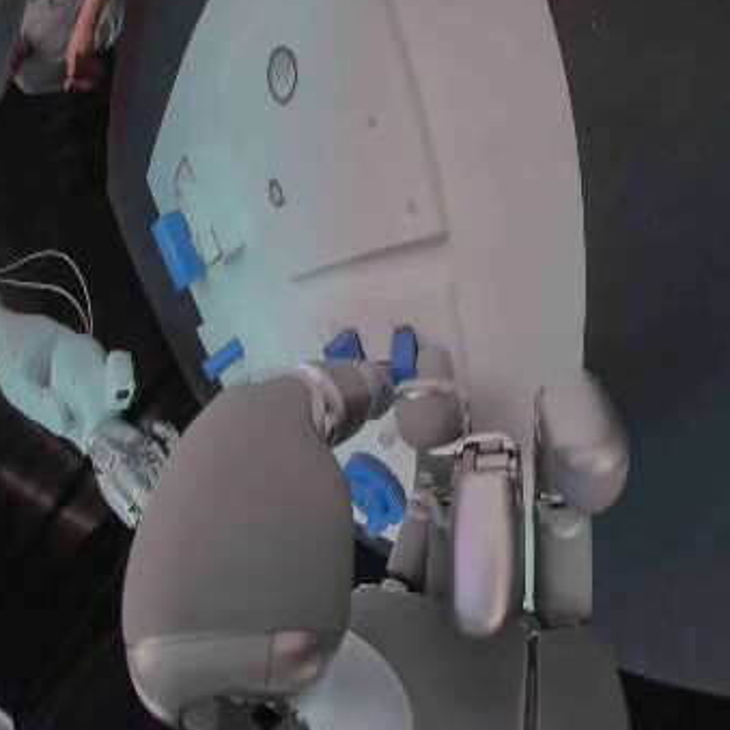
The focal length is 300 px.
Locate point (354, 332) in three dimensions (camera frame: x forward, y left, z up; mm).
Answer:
(163, 6, 15)

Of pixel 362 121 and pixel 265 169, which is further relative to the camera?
pixel 265 169

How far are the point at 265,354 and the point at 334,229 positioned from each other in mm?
149

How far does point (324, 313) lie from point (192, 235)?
0.169 m

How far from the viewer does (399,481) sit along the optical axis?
0.219m

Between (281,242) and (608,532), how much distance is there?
22.8cm

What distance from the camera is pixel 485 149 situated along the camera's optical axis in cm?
8.8

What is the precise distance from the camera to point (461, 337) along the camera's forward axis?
12.8cm

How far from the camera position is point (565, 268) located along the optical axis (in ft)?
0.286

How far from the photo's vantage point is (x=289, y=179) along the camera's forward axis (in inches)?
5.57

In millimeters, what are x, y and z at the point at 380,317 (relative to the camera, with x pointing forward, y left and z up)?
(149, -8, 20)

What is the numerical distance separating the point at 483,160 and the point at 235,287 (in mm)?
217

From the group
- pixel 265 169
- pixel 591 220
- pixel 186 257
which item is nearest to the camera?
pixel 591 220

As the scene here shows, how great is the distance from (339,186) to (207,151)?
0.121m

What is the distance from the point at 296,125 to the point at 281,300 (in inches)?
4.06

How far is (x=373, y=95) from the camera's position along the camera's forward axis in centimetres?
9.7

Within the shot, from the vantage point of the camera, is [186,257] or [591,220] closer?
[591,220]

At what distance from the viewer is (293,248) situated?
0.165m

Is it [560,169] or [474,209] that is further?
[474,209]

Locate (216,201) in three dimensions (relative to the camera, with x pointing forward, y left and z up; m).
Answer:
(0.185, 0.105, 0.096)

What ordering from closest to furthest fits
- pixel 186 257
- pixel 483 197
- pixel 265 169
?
pixel 483 197
pixel 265 169
pixel 186 257

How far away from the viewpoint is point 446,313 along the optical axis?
0.123 metres

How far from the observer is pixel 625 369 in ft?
0.269
